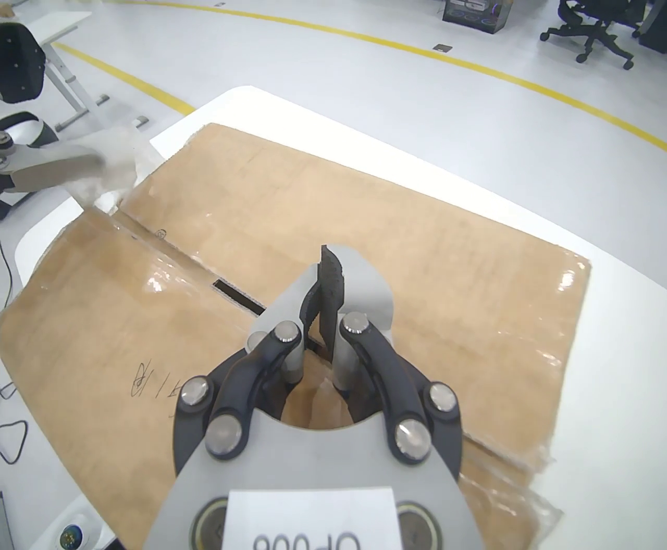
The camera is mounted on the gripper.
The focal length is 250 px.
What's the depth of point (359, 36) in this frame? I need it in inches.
76.9 in.
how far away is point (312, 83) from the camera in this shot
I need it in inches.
65.8 in.
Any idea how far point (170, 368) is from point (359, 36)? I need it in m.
2.694 m.
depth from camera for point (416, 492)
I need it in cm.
5.1 cm.
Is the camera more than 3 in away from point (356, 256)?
Yes.
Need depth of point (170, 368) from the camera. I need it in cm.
13.1 cm.
